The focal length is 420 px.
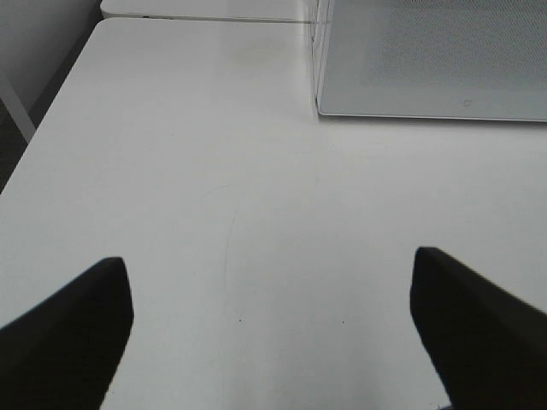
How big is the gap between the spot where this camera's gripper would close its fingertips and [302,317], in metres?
0.270

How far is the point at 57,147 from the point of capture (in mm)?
513

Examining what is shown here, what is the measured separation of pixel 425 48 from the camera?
466mm

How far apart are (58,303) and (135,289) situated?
0.318 m

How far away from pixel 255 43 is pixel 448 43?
0.309m

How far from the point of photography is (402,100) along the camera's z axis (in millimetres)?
519

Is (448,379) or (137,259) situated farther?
(137,259)

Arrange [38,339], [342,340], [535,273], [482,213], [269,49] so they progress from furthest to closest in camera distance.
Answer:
1. [269,49]
2. [482,213]
3. [535,273]
4. [342,340]
5. [38,339]

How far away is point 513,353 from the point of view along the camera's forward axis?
3.00 inches

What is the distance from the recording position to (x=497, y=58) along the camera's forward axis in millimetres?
473

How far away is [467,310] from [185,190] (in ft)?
1.327

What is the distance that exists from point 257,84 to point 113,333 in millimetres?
525

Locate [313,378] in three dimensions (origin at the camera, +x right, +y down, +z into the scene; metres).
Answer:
(0.033, 0.155, 0.342)

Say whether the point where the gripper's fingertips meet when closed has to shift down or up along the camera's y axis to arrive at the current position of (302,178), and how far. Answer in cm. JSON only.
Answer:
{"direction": "up", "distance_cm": 4.0}

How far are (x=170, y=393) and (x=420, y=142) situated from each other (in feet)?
1.286

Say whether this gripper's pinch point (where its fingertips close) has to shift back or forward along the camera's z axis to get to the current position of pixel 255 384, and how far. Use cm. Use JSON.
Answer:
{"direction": "forward", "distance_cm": 21.8}

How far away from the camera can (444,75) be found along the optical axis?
0.492 metres

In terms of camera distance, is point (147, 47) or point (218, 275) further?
point (147, 47)

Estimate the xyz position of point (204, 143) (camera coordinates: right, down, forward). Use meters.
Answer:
(-0.083, -0.052, 0.519)

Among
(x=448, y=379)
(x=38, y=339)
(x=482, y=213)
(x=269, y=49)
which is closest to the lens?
(x=38, y=339)

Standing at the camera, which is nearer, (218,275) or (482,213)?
(218,275)

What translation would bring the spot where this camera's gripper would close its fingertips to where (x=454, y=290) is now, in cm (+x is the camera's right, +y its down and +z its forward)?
(4.2, -0.8, -2.4)

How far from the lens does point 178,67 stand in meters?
0.625

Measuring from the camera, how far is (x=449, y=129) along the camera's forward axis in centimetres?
54.2

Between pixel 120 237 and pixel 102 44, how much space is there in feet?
1.233

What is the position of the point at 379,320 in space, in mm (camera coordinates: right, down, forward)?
(95, 119, 375)

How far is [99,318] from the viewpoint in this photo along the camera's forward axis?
101 millimetres
